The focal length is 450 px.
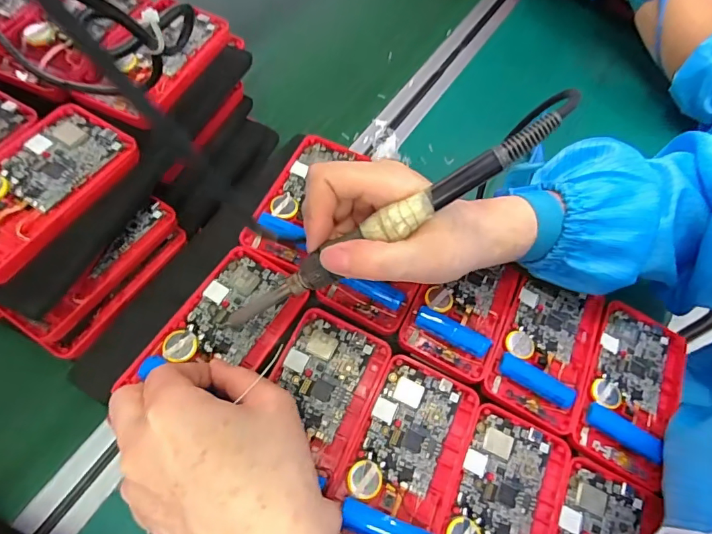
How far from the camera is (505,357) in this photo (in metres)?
0.297

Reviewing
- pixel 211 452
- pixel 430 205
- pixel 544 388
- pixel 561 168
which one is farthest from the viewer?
pixel 561 168

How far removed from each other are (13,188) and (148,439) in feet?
0.612

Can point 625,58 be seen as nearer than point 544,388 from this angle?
No

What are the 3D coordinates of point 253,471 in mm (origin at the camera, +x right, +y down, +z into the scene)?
(-44, 87, 190)

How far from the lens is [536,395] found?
293 millimetres

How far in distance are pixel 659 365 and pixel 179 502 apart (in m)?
0.320

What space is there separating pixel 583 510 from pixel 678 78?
18.33 inches

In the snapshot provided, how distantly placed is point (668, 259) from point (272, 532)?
29.3 centimetres

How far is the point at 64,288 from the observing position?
0.855 feet

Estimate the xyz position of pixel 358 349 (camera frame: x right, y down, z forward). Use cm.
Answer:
(0.2, 5.3, 28.8)

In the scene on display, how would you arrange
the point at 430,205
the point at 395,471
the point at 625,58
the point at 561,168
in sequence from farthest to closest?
1. the point at 625,58
2. the point at 561,168
3. the point at 395,471
4. the point at 430,205

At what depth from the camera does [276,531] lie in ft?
0.604

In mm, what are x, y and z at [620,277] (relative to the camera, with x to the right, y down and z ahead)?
(170, 7, 288)

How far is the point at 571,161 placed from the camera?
1.087 feet

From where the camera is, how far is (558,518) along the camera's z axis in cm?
26.2

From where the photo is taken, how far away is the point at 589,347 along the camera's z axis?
0.314 metres

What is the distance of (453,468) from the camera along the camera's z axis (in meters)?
0.265

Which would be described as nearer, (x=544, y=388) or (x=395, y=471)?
(x=395, y=471)

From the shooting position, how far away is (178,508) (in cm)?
18.7

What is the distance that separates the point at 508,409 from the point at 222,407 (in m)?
0.178

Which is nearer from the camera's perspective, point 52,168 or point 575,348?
point 52,168

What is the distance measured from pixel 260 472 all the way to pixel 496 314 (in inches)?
7.71
